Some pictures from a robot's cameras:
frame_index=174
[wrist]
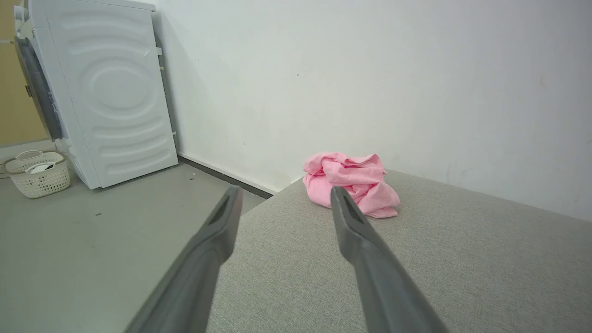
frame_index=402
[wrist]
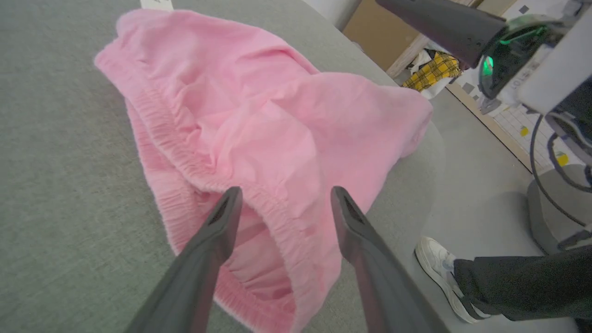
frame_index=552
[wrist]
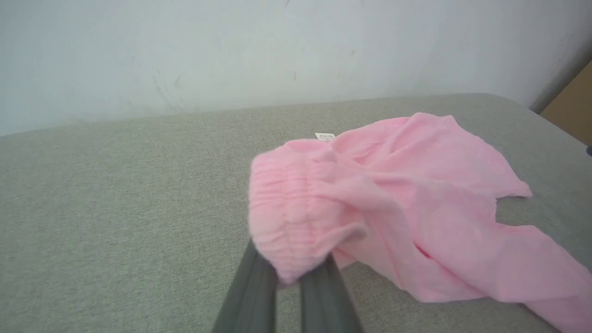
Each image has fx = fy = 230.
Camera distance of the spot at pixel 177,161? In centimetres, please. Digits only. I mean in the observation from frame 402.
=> 14.2
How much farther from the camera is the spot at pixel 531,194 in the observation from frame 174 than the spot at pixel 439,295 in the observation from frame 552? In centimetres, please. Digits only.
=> 36.0
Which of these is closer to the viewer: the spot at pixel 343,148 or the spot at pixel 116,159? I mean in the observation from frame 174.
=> spot at pixel 343,148
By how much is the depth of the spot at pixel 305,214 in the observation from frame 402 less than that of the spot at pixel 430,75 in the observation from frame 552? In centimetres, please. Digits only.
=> 47.5
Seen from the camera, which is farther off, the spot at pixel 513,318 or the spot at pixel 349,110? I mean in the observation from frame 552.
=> spot at pixel 349,110
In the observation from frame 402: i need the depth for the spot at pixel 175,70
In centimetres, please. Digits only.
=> 16.7
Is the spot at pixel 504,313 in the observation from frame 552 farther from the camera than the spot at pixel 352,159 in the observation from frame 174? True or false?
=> False
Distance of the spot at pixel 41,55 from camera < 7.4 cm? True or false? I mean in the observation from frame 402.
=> False
